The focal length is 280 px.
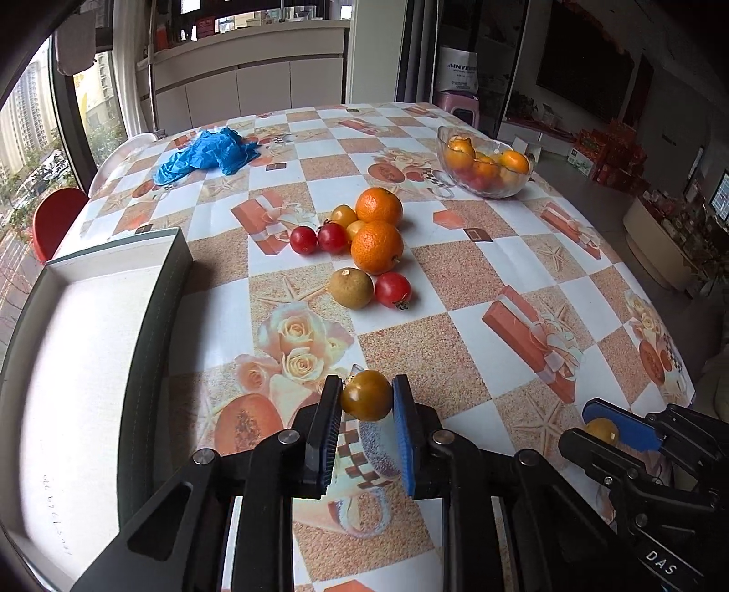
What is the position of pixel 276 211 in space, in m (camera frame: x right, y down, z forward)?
(-0.085, -0.093, 0.240)

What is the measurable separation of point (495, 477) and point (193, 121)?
5.768 ft

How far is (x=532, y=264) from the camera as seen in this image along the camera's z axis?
0.741ft

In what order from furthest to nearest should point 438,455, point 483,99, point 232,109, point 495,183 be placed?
point 483,99
point 232,109
point 495,183
point 438,455

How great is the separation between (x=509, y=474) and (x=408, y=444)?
0.107 ft

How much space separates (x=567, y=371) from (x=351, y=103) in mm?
1579

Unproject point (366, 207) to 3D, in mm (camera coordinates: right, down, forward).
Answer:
(-1, -80, 208)

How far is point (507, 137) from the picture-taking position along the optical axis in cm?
187.7

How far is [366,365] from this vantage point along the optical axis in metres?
0.159

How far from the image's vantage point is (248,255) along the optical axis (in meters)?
0.204

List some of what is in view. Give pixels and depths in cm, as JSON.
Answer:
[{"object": "yellow tomato", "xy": [366, 394], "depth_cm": 10.7}]

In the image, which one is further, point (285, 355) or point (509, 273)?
point (509, 273)

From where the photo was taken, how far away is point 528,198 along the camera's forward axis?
0.998 ft

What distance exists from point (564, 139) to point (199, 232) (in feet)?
10.713

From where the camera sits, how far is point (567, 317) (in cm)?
19.3

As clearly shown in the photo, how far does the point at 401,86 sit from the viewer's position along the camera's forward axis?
1.169m

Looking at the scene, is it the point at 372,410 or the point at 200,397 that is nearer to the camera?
the point at 372,410

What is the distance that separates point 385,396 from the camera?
11.0 centimetres
